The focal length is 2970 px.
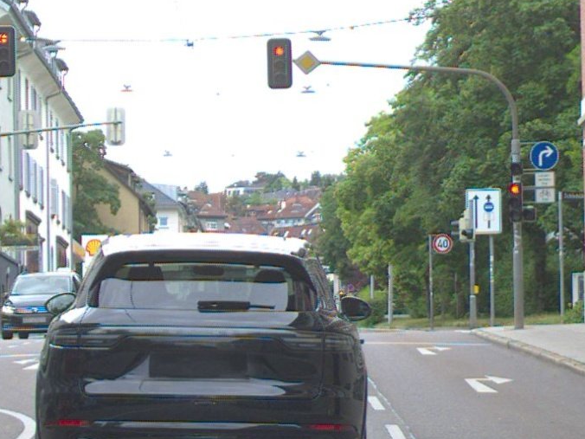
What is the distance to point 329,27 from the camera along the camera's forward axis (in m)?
61.7

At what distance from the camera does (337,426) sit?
1659cm

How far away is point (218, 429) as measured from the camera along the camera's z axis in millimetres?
16575

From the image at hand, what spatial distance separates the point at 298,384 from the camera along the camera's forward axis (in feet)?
54.2

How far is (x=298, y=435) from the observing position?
1659 centimetres
